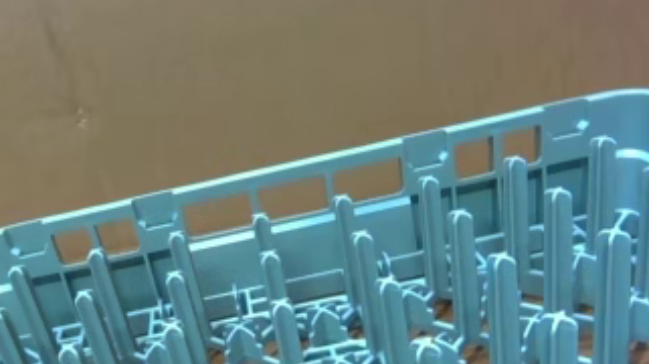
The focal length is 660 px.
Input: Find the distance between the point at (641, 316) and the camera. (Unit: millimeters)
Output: 410mm
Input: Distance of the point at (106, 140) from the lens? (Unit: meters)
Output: 0.579m
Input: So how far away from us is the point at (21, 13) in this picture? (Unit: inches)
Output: 20.9in
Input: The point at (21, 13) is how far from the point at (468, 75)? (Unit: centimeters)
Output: 38.4cm
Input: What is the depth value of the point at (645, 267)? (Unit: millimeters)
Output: 430mm
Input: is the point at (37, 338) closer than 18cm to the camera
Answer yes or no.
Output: No
